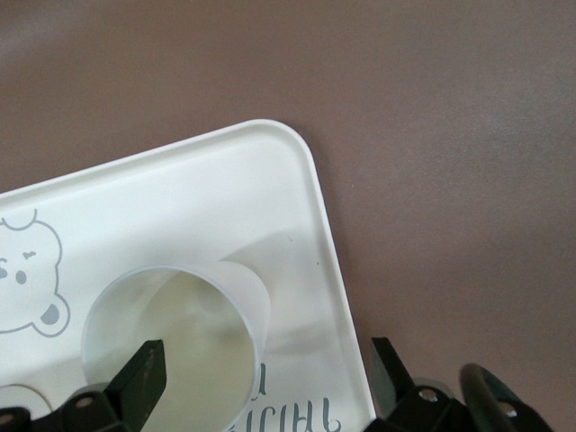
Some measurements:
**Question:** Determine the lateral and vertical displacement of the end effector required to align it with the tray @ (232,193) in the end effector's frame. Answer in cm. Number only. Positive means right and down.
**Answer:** -2.5, -6.7

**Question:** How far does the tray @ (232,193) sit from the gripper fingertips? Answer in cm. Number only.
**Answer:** 9.8

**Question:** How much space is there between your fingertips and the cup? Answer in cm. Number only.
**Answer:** 7.0

